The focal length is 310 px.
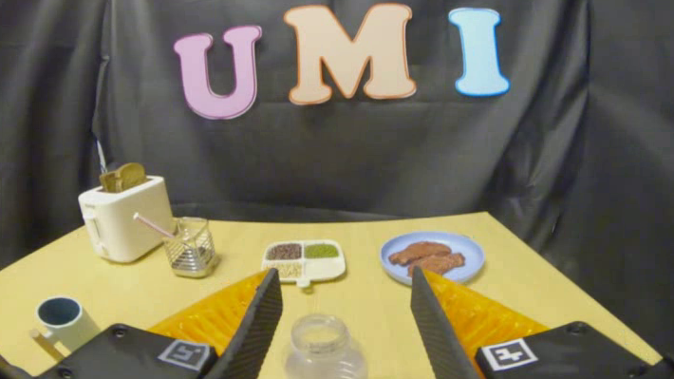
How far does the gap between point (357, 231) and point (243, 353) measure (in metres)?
0.59

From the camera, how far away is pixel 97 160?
0.95 meters

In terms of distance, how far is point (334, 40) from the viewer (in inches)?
29.75

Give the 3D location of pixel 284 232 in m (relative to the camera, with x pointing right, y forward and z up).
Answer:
(-0.120, 0.700, -0.113)

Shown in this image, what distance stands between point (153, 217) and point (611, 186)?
1227 mm

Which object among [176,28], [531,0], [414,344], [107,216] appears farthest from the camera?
[176,28]

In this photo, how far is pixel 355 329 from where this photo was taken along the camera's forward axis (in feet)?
1.24

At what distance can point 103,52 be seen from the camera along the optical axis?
840 mm

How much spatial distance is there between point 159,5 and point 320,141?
0.84m

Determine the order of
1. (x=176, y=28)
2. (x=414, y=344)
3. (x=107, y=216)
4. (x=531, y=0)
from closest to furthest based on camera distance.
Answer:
(x=414, y=344)
(x=107, y=216)
(x=531, y=0)
(x=176, y=28)

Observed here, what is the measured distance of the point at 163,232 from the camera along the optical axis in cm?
48.3

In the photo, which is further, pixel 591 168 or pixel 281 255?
pixel 591 168

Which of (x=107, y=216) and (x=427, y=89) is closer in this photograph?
(x=107, y=216)

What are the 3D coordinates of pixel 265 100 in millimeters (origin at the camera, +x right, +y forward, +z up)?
(-210, 844, 288)

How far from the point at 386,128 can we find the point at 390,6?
0.40 meters

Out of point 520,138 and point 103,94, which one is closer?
point 520,138

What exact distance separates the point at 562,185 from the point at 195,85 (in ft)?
4.01

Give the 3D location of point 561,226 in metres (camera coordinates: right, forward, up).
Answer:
(0.753, 0.857, -0.173)

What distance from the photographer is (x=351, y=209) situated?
0.92 m

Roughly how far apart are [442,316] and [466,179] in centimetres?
79.6

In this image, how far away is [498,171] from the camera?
2.671ft

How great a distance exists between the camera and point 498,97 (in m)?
0.75

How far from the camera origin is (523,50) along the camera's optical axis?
68.9 cm
